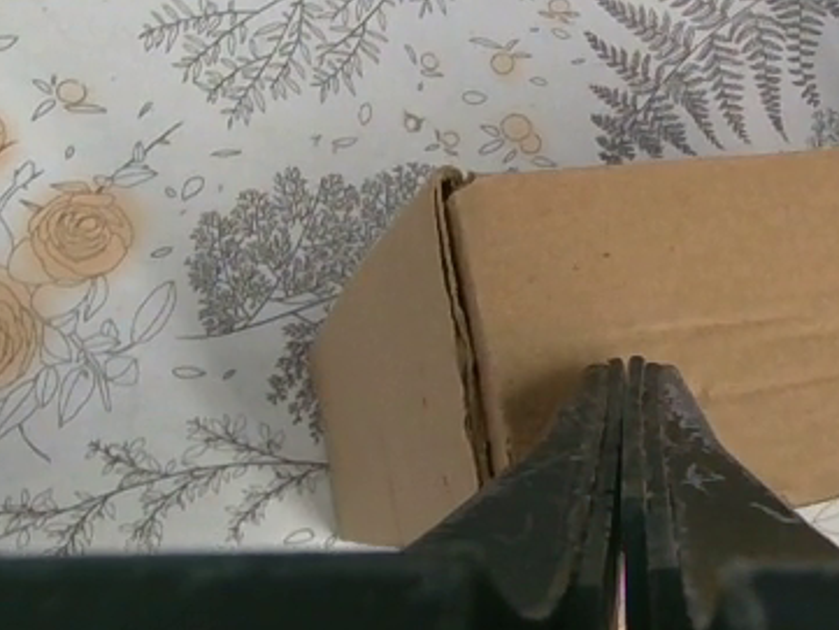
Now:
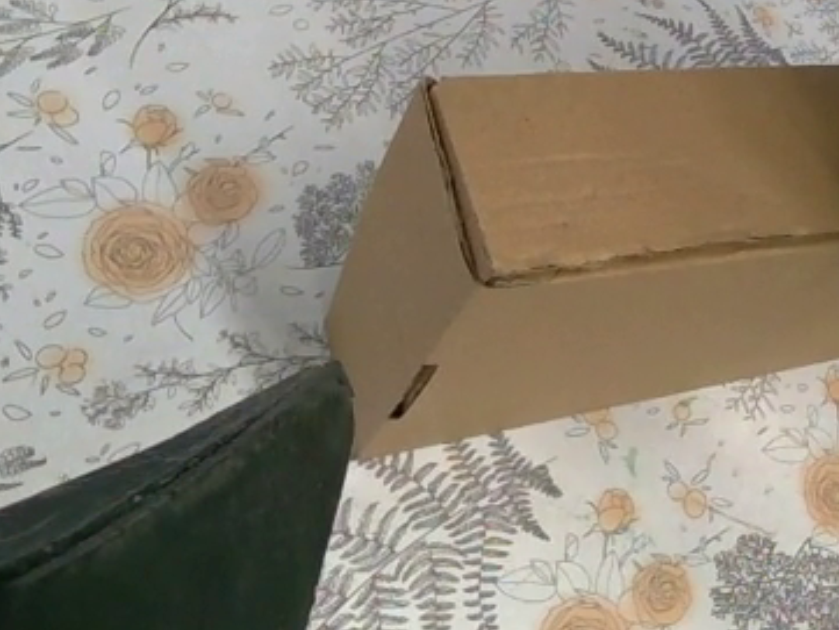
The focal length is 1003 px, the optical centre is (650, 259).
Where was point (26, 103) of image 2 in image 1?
out of view
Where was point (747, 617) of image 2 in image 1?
out of view
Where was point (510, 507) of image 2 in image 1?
out of view
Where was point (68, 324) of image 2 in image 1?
out of view
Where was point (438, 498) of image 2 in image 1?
out of view
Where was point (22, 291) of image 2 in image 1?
out of view
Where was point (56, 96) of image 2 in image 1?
out of view
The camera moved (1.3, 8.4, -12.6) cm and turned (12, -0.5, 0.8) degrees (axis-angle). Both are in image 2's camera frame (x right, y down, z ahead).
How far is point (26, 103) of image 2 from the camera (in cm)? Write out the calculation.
Same point in image 1: out of view, so can't triangulate
Depth by eye ≈ 39.5 cm
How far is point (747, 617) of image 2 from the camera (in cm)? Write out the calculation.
Same point in image 1: out of view, so can't triangulate
Depth by eye ≈ 43.6 cm
